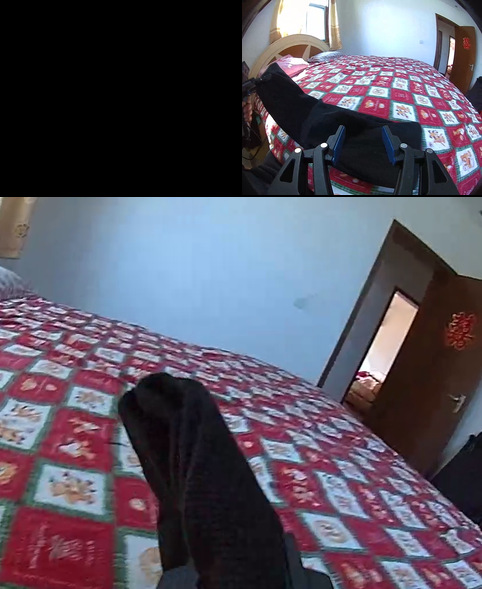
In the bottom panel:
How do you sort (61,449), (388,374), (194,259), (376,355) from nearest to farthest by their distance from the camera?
(61,449) < (194,259) < (388,374) < (376,355)

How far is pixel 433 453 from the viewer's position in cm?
249.3

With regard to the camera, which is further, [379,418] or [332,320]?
[379,418]

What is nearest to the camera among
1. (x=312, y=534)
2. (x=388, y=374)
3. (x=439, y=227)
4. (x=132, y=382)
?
(x=312, y=534)

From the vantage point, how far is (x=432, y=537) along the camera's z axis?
610 millimetres

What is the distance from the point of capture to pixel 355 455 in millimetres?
922

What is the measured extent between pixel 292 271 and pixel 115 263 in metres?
1.249

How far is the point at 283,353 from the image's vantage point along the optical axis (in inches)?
106.49

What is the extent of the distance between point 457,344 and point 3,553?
3.144 m

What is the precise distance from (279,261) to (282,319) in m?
0.450

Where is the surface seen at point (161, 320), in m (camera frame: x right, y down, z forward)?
(-0.544, -0.512, 2.367)

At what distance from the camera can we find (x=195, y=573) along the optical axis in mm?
90

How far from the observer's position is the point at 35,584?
0.672ft

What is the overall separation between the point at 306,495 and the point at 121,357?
607 millimetres

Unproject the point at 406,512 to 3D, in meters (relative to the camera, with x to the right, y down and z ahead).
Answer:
(0.371, 0.254, 0.690)

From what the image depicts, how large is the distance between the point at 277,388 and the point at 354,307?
1727mm

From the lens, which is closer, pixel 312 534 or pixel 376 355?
pixel 312 534

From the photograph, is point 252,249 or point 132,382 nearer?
point 132,382

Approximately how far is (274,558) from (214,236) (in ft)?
8.065

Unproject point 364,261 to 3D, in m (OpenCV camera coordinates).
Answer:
(0.978, -1.086, 2.591)

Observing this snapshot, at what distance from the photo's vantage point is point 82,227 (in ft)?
6.502

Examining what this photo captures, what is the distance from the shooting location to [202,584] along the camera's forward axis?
85 mm

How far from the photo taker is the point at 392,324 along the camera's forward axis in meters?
4.749
